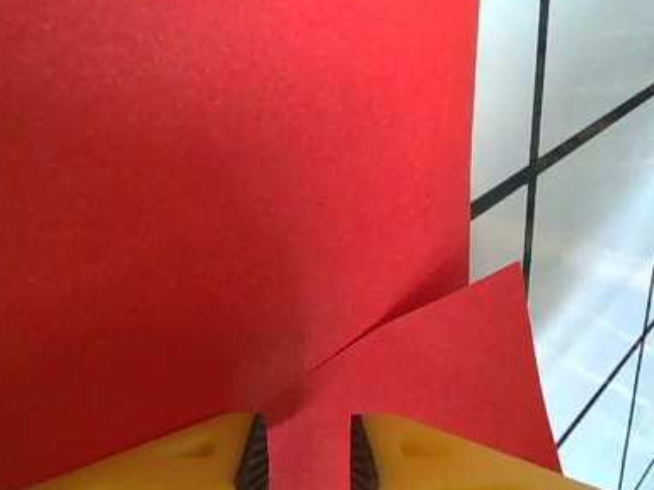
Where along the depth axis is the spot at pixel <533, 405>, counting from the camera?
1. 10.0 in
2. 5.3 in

2.

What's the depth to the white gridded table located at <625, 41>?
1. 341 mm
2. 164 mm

2.

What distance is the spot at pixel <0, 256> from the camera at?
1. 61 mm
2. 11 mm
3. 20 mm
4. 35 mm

1.

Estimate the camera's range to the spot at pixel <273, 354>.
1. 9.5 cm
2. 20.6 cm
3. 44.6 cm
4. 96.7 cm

1.

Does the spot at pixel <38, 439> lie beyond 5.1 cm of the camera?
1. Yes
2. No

1.

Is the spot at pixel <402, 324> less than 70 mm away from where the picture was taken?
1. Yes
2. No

2.

